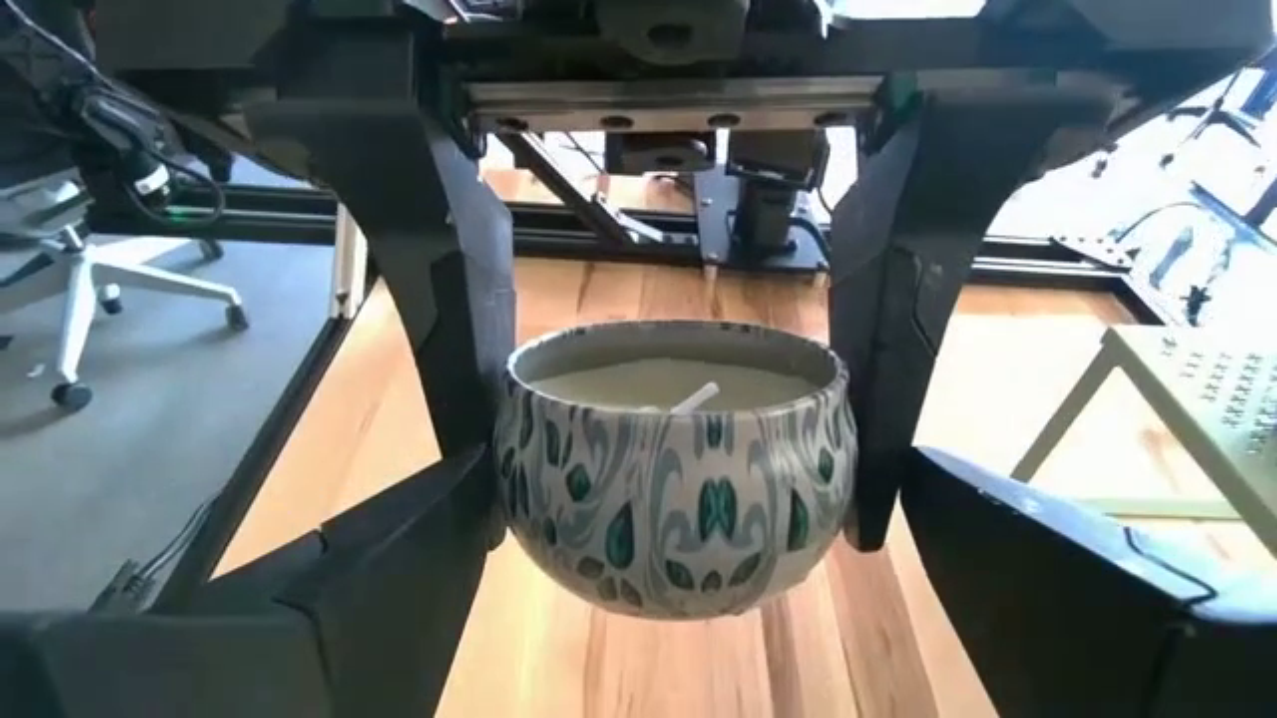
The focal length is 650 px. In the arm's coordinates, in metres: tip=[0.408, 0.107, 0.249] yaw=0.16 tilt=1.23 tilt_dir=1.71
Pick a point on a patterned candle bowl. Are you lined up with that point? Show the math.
Patterned candle bowl: pixel (679, 479)
Where the gripper would land, going straight down: below the picture
Offset right in the picture ~ -0.008 m
Offset up in the picture ~ -0.016 m (as if seen from straight overhead; perspective puts the point's pixel above the landing spot)
Picture right, in the arm's axes = (cos(yaw), sin(yaw)) = (cos(0.16), sin(0.16)) = (0.987, 0.159)
Picture up, in the arm's axes = (-sin(yaw), cos(yaw)) = (-0.159, 0.987)
Move = offset right * picture right + offset up * picture up = -0.008 * (0.987, 0.159) + (-0.016) * (-0.159, 0.987) = (-0.005, -0.017) m
Target = tip + move = (0.408, 0.107) + (-0.005, -0.017) = (0.403, 0.090) m
Length of the move = sqrt((-0.005)**2 + (-0.017)**2) = 0.018 m
Lined up (within 0.02 m)? 0.018 < 0.02, so yes
